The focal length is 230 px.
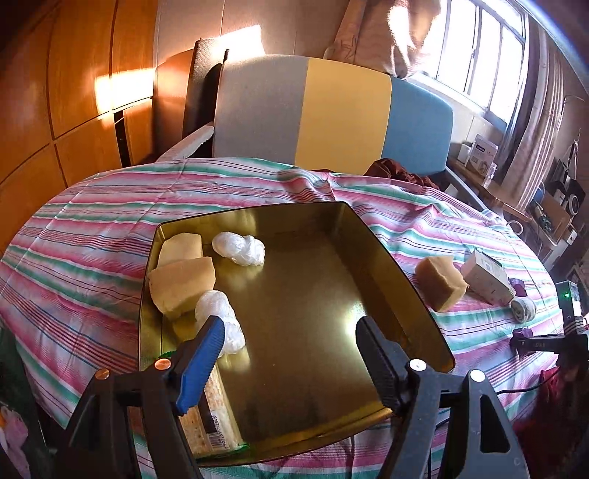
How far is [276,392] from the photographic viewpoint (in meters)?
0.18

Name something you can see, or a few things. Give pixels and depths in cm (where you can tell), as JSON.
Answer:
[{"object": "cluttered shelf", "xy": [552, 206]}, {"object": "gold metal tin", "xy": [390, 258], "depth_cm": 24.7}, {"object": "sponge", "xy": [442, 282], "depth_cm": 24.9}, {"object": "cracker packet", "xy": [217, 416], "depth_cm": 14.2}, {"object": "beige box", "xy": [485, 276]}]

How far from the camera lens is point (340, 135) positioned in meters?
0.83

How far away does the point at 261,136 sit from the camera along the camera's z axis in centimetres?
85.6

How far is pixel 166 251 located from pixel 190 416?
0.613 ft

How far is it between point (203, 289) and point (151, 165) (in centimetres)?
43.0

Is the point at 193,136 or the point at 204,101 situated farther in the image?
the point at 204,101

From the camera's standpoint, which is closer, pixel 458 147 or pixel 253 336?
pixel 253 336

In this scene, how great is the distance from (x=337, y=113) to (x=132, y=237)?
86.3 cm

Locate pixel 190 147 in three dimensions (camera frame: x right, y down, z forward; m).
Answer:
(-0.345, -0.383, 0.673)

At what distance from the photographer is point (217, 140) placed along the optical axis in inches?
34.34

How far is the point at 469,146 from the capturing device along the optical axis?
94.8 cm

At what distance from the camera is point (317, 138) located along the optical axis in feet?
2.79

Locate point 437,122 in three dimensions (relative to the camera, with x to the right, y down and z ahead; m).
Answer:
(0.697, -0.631, 0.753)

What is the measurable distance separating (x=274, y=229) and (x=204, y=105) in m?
0.91

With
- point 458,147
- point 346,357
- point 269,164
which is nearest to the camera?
point 346,357

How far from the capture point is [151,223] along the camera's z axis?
0.33 metres

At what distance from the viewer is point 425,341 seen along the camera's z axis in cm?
20.0
